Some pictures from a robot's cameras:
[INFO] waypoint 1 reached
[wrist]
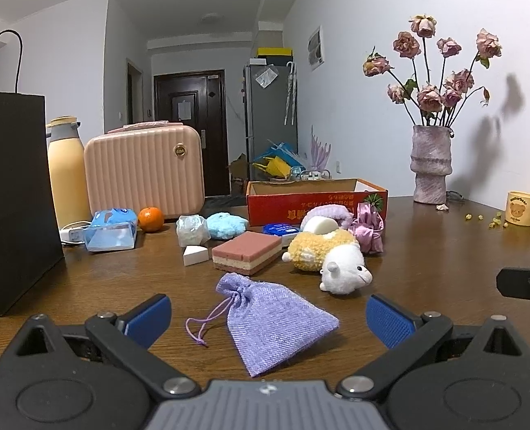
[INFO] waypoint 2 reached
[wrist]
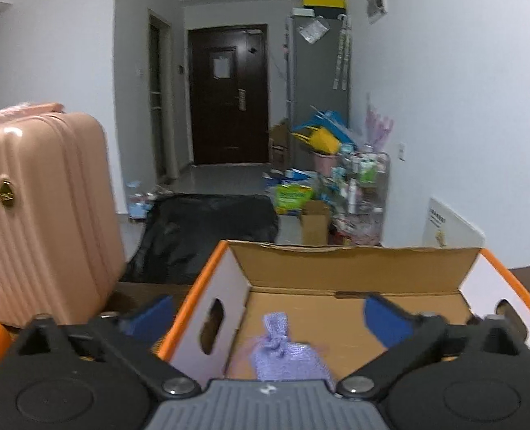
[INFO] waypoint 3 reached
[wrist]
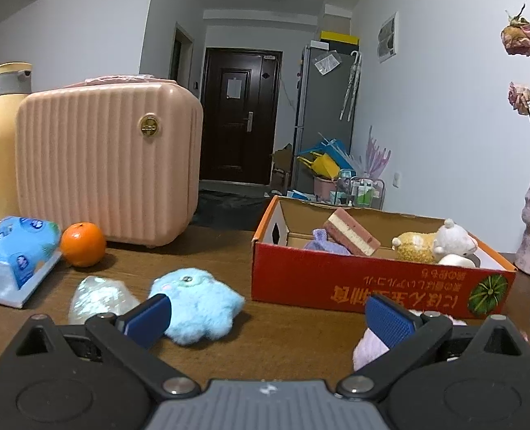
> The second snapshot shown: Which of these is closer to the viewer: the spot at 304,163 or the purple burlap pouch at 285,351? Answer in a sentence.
That's the purple burlap pouch at 285,351.
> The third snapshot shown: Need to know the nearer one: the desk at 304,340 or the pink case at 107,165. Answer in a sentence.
The desk is closer to the camera.
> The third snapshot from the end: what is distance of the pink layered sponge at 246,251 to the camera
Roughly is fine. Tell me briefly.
Depth: 447 mm.
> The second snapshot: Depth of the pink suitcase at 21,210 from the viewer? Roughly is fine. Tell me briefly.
Approximately 202 mm.
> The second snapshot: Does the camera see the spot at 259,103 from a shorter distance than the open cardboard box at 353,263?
no
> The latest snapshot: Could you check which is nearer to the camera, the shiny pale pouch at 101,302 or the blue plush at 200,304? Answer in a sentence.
The shiny pale pouch is nearer.
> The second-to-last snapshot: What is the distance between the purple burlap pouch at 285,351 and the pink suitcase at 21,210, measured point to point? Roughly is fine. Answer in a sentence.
I'd say 248 mm.
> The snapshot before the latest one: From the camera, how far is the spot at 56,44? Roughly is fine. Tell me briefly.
About 1911 mm.
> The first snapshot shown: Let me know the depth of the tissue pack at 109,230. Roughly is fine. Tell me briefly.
539 mm, roughly.
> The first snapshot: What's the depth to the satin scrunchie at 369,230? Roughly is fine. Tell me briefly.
471 mm.
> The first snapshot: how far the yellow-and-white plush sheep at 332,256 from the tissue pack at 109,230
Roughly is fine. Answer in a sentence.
That's roughly 420 mm.
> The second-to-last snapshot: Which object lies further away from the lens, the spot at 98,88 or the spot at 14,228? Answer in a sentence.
The spot at 98,88 is deeper.
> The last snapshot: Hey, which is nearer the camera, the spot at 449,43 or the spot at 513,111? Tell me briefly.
The spot at 513,111, by the look of it.
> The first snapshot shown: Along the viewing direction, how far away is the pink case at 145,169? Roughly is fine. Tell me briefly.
Looks like 701 mm.
